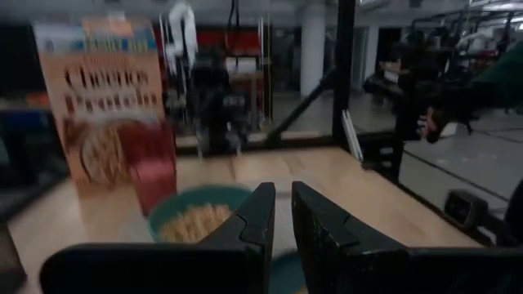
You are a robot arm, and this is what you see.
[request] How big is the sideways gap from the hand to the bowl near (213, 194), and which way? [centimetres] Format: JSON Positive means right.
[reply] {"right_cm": -8.8}
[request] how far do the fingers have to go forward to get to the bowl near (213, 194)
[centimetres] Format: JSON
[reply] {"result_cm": 26.7}
